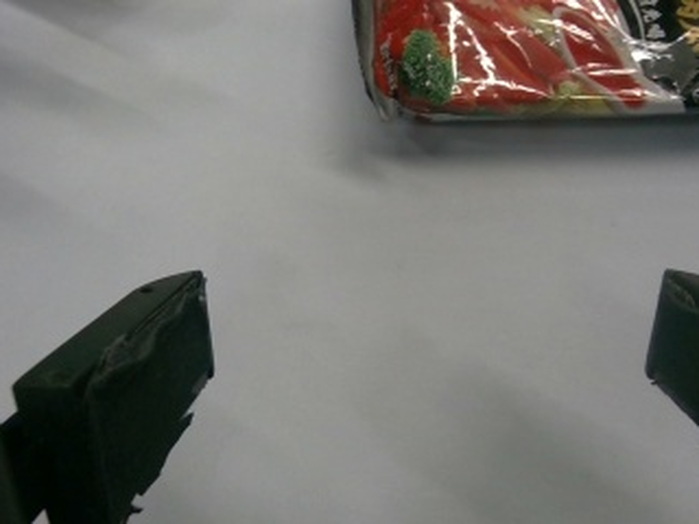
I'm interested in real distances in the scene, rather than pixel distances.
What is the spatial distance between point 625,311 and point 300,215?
0.110 m

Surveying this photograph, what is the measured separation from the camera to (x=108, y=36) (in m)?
0.234

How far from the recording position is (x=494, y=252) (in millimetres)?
153

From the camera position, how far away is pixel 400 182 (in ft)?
0.562

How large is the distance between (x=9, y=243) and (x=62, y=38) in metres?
0.119

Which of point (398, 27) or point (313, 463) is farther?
point (398, 27)

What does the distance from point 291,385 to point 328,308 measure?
0.084 ft

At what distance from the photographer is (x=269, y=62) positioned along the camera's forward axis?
21.3cm

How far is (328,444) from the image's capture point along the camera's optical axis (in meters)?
0.129

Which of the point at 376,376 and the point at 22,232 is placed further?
the point at 22,232

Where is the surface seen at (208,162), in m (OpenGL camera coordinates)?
(-0.053, 0.038, -0.186)

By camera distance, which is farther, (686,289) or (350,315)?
(350,315)

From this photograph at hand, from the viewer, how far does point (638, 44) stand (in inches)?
6.25

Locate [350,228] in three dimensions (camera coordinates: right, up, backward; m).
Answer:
(0.001, 0.012, -0.163)

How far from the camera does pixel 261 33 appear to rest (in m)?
0.225

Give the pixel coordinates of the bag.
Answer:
(536, 55)

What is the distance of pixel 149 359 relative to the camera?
72 mm

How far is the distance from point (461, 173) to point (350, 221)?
4.5 cm
